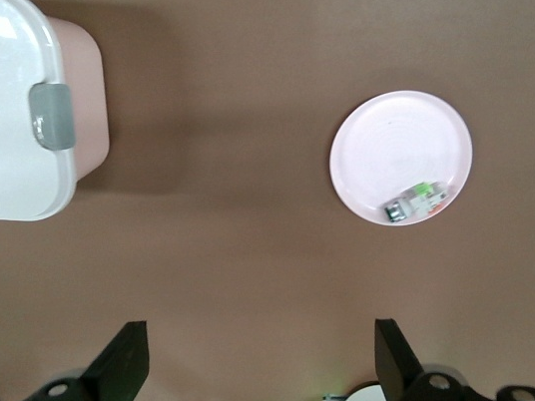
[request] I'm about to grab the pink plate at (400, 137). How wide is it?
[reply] 18.8 cm.
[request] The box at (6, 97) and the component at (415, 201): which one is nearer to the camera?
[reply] The box.
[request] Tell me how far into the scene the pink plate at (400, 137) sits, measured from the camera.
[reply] 51.5 cm.
